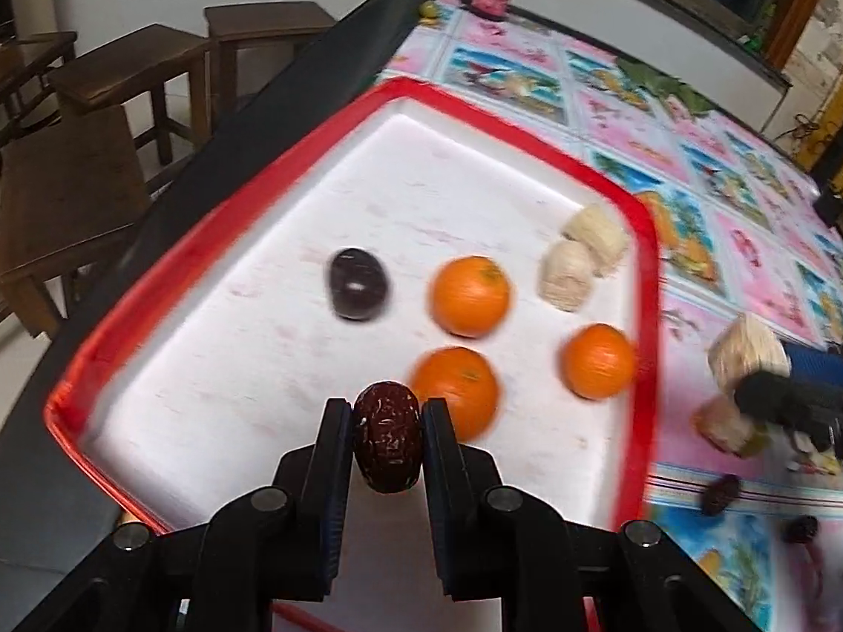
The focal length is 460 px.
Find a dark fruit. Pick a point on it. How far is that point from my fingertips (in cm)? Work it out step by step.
Where the fingertips would meet: at (383, 413), depth ≈ 13.1 cm
Dark fruit: at (357, 284), depth ≈ 18.3 cm
Forward = object depth - fingertip depth = 18.3 - 13.1 = 5.2 cm
Right of the fingertips ≈ -1.1 cm
Down from the fingertips ≈ -3.9 cm
Total distance = √(forward² + right² + down²) = √(5.2² + (-1.1)² + (-3.9)²) = 6.6 cm
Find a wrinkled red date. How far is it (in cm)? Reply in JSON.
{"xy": [386, 438], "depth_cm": 11.2}
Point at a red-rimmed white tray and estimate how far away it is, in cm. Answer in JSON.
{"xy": [230, 224], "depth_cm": 19.0}
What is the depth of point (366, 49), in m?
0.399
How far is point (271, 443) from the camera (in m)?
0.158
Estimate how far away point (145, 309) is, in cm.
15.5
